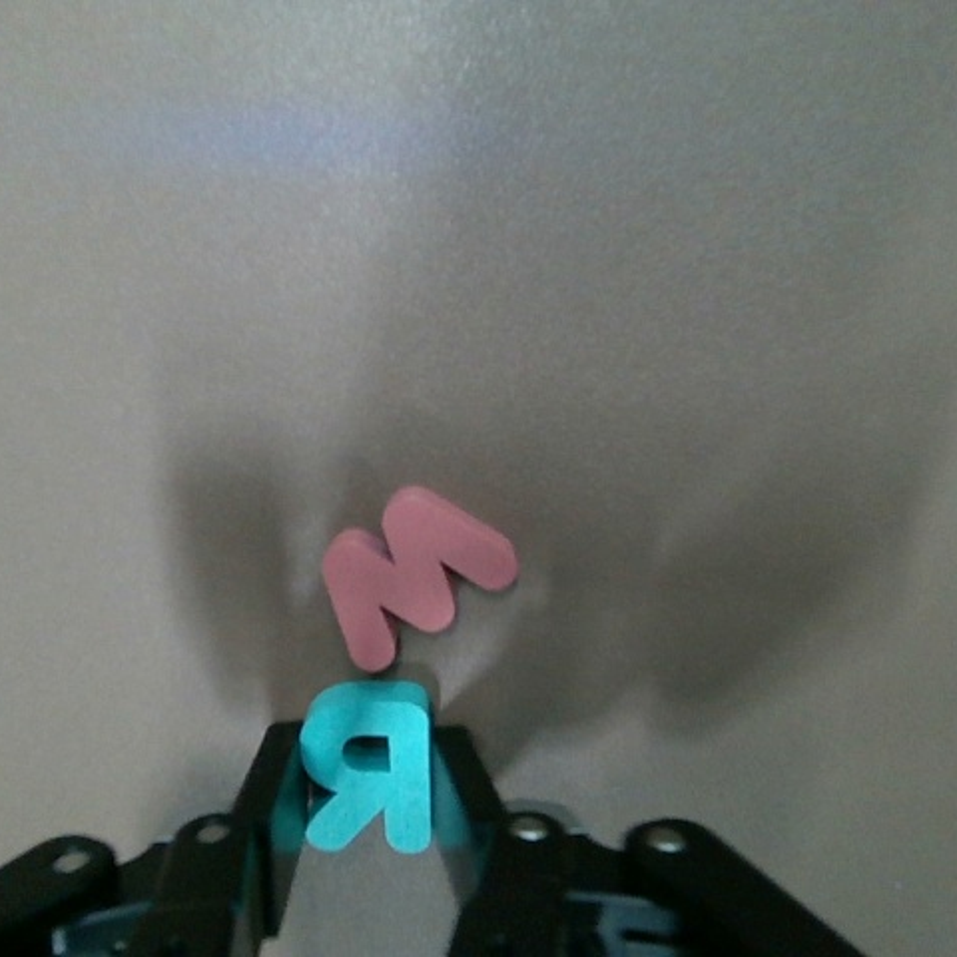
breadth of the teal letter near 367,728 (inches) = 0.9
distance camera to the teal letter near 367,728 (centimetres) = 14.3
